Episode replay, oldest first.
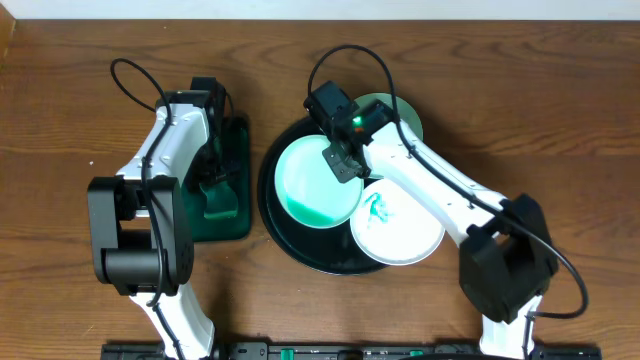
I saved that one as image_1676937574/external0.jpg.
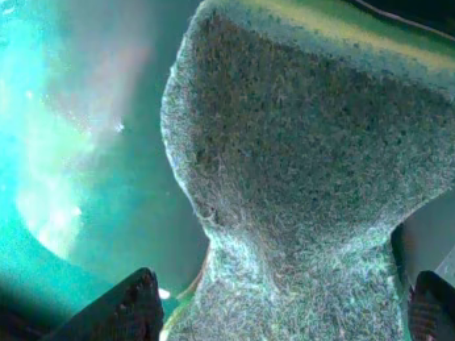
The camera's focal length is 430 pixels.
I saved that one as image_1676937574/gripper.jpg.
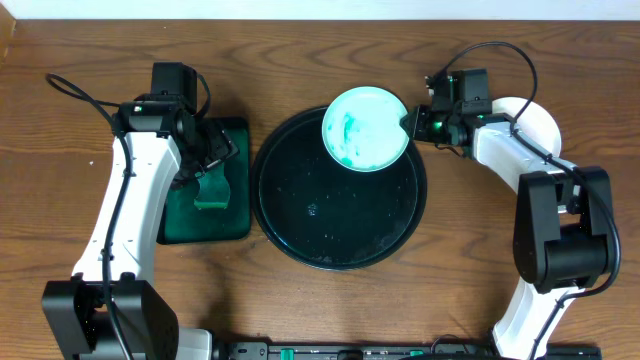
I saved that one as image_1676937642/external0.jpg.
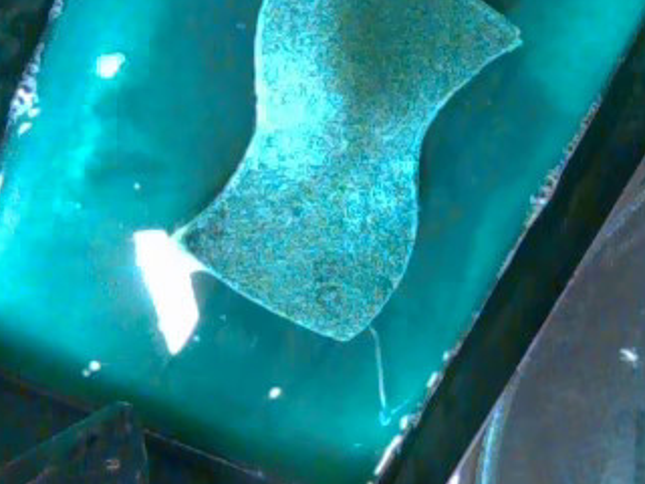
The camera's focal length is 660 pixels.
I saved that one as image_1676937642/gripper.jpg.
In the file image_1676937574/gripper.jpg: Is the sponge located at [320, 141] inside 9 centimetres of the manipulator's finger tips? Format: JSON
{"estimate": true}
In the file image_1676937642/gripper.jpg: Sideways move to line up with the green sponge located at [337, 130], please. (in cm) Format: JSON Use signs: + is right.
{"right_cm": -2.5}
